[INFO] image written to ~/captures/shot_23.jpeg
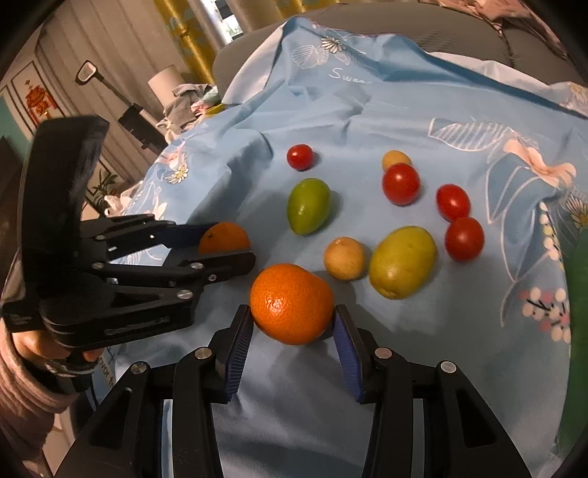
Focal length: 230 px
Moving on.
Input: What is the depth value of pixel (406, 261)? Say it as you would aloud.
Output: Ten centimetres
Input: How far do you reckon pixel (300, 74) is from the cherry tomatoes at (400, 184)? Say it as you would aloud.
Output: Thirty-nine centimetres
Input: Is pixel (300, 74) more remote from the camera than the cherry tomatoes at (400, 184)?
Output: Yes
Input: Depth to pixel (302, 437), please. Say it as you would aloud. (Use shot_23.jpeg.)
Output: Nine centimetres
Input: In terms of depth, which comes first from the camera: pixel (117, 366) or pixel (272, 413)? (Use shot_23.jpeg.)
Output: Pixel (272, 413)
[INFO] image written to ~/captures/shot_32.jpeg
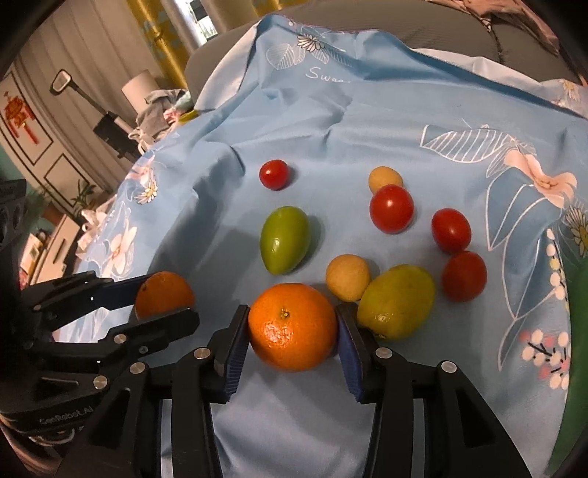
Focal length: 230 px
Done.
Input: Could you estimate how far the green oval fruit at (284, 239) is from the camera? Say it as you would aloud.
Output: Fourteen centimetres
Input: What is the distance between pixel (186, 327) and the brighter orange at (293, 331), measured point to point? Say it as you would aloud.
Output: Six centimetres
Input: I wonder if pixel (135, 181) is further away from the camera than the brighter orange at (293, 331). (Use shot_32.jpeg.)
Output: Yes
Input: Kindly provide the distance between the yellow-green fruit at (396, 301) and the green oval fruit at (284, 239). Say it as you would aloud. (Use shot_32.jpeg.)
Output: Seven centimetres
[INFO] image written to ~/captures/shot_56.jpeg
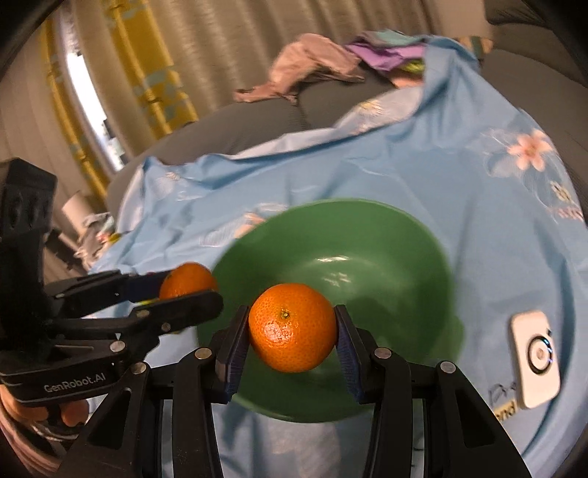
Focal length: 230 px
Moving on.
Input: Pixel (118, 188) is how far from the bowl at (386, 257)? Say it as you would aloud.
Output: Eighty-six centimetres
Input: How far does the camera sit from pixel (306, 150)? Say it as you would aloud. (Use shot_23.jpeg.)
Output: Twenty-one centimetres
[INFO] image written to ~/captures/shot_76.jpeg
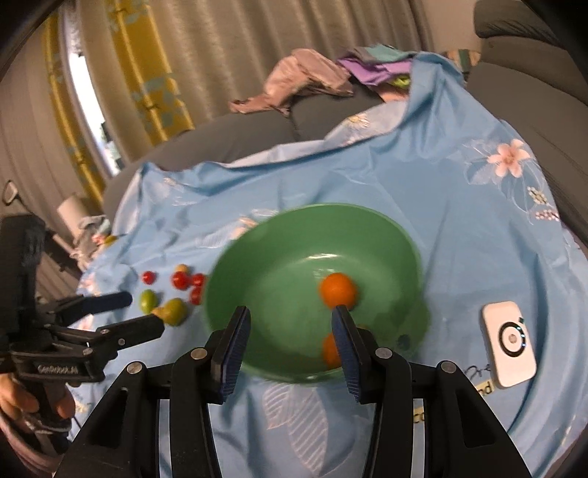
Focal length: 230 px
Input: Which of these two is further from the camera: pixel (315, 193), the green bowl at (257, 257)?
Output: Pixel (315, 193)
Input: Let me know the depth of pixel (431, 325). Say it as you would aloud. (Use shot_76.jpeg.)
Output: Twenty centimetres
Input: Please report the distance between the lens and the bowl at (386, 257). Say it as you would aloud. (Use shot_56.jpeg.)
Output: Twenty-three centimetres
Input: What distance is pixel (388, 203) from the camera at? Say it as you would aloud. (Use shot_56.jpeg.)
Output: Thirty-two centimetres
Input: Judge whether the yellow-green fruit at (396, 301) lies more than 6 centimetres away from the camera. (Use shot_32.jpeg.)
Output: Yes
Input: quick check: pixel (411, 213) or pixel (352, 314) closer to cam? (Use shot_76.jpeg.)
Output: Pixel (352, 314)
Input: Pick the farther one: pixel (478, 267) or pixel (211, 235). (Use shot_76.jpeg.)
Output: Pixel (211, 235)
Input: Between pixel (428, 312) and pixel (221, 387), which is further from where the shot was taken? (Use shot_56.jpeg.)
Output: Pixel (428, 312)
